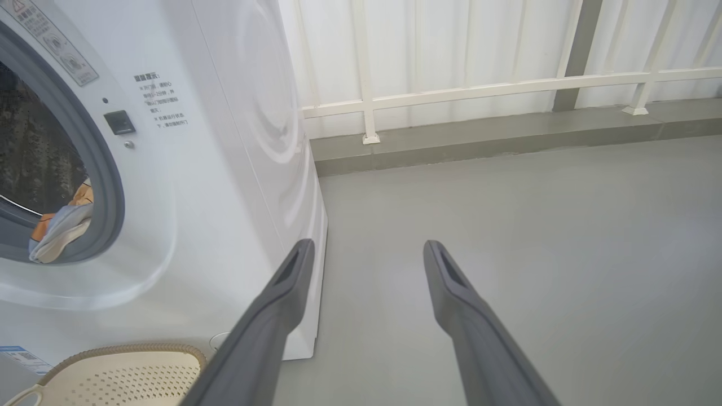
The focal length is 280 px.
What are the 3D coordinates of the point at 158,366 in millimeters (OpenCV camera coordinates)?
(-308, 259, 423)

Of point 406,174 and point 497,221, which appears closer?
point 497,221

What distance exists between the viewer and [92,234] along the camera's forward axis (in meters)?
0.333

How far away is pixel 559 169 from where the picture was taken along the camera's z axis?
87.9 cm

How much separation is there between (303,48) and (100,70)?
0.753 metres

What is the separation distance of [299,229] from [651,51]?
1392 millimetres

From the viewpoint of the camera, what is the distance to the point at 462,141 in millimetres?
1001

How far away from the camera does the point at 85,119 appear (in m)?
0.257

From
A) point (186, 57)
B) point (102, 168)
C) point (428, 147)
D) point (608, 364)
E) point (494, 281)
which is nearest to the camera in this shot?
point (186, 57)

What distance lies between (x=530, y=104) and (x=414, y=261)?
0.914 meters

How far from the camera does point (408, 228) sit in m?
0.752

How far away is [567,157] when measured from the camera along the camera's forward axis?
0.933 metres

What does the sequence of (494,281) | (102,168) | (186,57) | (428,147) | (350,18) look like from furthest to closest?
(428,147)
(350,18)
(494,281)
(102,168)
(186,57)

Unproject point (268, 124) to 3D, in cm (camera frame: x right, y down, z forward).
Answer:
(-12.1, -10.8, 38.7)

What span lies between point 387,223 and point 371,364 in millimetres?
385

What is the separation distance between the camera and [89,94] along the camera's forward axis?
245 millimetres

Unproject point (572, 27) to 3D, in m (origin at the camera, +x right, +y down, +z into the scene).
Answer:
(0.751, -0.598, 0.900)

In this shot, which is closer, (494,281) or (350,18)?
(494,281)

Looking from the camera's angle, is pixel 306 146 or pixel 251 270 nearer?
pixel 251 270

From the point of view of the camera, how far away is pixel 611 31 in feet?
3.015

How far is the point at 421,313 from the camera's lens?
1.754 feet

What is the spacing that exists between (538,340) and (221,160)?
1.823 feet

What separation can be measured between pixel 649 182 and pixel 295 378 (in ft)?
3.499
